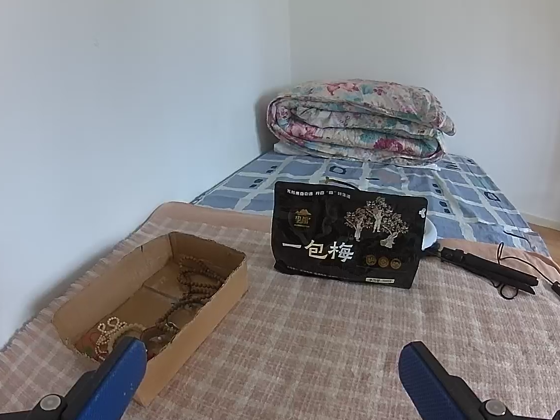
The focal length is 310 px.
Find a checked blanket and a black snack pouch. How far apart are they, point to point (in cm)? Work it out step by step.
Checked blanket: at (317, 402), depth ≈ 29.9 cm
Black snack pouch: at (349, 235), depth ≈ 45.4 cm
Gap across the image ≈ 19.9 cm
Depth gap = 45.4 − 29.9 = 15.5 cm
Total distance = √(gap across the image² + depth gap²) = √(19.9² + 15.5²) = 25.2 cm
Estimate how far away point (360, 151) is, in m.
1.120
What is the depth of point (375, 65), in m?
1.292
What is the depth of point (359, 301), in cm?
43.5
